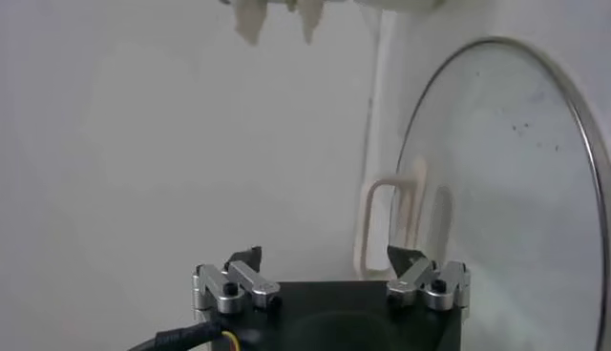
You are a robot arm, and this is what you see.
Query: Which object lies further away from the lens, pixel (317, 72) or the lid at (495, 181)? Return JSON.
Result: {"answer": "pixel (317, 72)"}
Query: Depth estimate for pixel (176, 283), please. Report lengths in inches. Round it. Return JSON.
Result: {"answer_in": 27}
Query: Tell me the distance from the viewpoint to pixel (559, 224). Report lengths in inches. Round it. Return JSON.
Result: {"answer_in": 6}
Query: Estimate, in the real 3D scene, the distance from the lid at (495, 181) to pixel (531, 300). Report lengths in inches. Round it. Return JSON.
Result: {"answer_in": 3}
